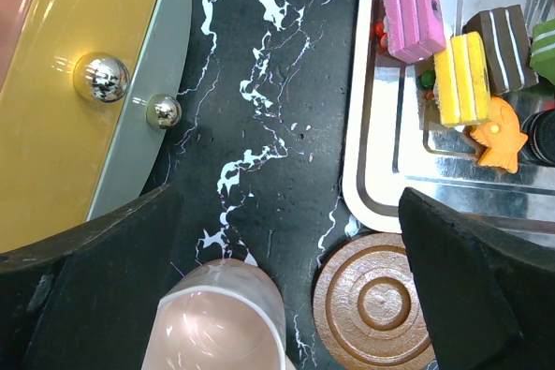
> Scanning the camera image from right to left, does the pink cup at [220, 318] show up earlier than the gripper?
No.
> If the saucer at [374, 314] were slid sideways to the nearer side edge of the photo, which edge would it reach, right or left?
Right.
